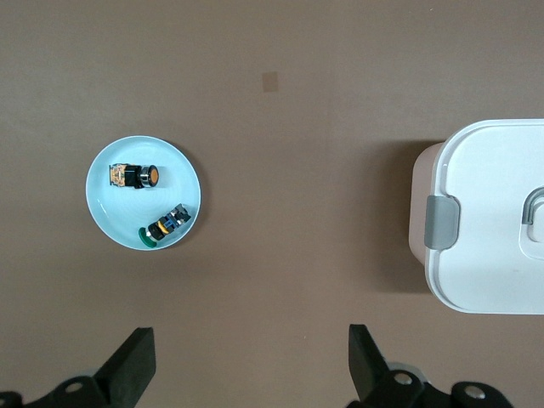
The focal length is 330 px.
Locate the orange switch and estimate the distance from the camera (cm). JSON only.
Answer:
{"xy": [136, 176], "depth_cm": 50.4}

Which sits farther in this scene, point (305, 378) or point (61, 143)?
point (305, 378)

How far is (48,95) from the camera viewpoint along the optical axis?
521 millimetres

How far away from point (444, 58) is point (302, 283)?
42.3 centimetres

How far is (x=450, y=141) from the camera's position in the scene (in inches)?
14.84

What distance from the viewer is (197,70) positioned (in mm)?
512

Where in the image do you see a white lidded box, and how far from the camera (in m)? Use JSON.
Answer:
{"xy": [493, 221], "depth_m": 0.385}

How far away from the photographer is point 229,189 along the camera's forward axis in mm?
539

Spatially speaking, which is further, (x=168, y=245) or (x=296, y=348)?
(x=296, y=348)

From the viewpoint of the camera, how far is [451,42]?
0.500 metres

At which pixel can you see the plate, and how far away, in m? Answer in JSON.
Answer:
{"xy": [174, 167], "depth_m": 0.530}

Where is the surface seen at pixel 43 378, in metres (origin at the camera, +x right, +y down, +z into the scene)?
(-0.421, 0.312, 0.597)

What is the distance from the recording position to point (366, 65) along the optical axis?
506 mm

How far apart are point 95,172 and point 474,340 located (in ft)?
2.300

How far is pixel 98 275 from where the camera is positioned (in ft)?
1.855

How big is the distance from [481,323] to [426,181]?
1.064ft

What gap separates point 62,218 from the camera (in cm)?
55.1

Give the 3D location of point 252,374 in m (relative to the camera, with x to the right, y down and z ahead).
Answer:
(-0.039, 0.300, 0.590)

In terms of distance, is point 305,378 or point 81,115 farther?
point 305,378

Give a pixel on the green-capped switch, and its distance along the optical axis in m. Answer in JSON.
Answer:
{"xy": [165, 226], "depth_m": 0.511}

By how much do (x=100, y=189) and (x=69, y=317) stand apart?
241mm
